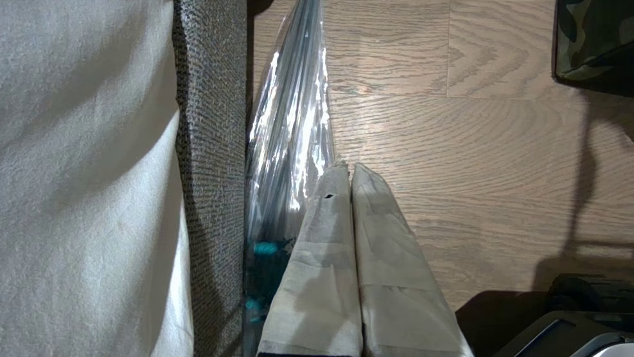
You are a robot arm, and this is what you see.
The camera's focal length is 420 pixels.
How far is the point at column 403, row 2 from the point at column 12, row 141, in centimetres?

55.2 cm

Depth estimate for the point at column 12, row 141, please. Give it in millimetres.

108 mm

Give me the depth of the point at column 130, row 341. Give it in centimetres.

17.0 cm

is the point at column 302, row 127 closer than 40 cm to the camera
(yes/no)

no

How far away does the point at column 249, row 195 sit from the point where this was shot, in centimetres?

50.7 cm

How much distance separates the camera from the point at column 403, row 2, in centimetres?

57.3 cm

